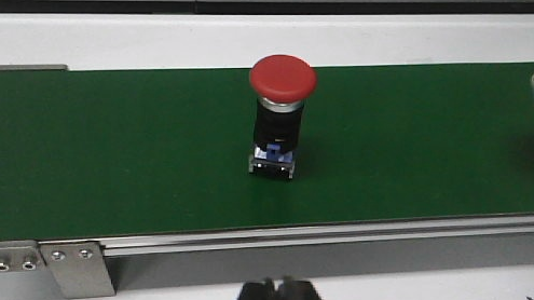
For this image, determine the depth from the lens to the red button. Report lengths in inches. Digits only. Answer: 11.5
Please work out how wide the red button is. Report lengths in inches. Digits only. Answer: 1.4
